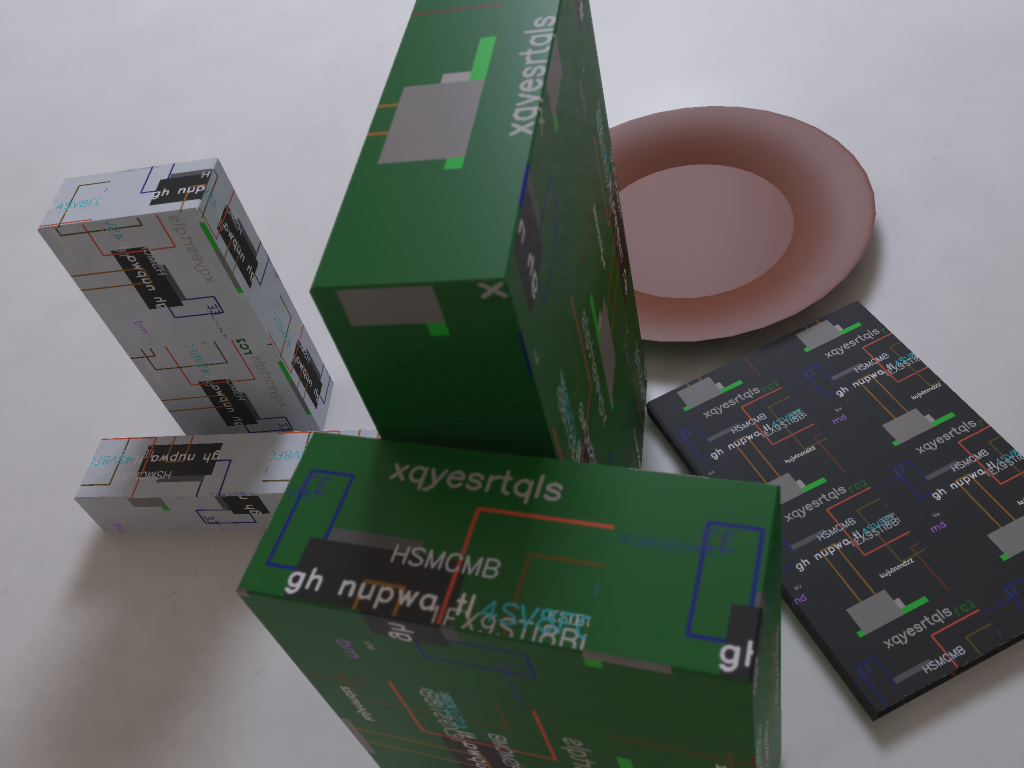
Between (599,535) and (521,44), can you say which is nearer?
(599,535)

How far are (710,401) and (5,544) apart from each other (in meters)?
0.418

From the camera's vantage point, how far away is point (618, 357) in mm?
464

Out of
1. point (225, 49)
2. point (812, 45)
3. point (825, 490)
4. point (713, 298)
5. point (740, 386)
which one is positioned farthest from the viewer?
point (225, 49)

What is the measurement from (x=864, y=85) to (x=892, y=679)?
1.467 feet

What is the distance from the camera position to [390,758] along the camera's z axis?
388 millimetres

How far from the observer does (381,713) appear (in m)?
0.347

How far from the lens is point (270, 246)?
2.399ft

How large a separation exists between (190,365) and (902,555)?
381mm

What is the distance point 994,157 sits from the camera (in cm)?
64.1

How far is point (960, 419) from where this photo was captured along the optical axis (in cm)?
51.0

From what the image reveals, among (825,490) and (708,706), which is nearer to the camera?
(708,706)

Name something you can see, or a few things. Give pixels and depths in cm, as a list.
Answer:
- book [869,500]: 49.1 cm

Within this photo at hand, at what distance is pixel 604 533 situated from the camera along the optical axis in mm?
282

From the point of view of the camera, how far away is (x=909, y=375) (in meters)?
0.533

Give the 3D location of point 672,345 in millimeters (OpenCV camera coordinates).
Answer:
(94, -23, 593)

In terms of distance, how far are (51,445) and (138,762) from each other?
0.784 feet

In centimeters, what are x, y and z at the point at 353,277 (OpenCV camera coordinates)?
(-4.3, -2.9, 27.4)
